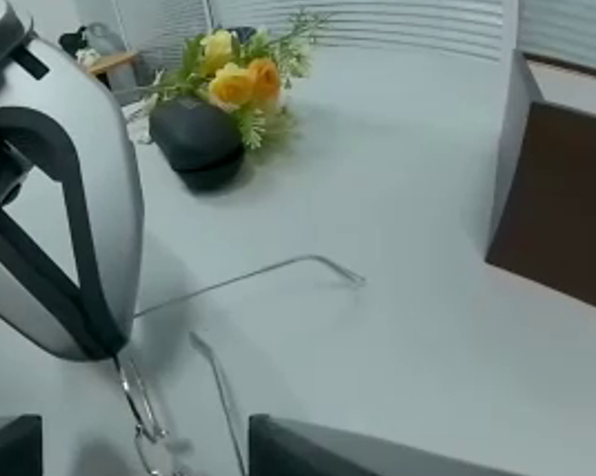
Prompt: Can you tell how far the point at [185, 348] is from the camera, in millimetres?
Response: 161mm

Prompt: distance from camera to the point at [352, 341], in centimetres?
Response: 17.3cm

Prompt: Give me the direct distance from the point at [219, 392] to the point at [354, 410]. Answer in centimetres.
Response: 6.0cm

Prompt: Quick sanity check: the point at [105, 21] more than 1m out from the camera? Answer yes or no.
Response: yes

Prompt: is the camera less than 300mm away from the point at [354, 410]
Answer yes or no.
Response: yes

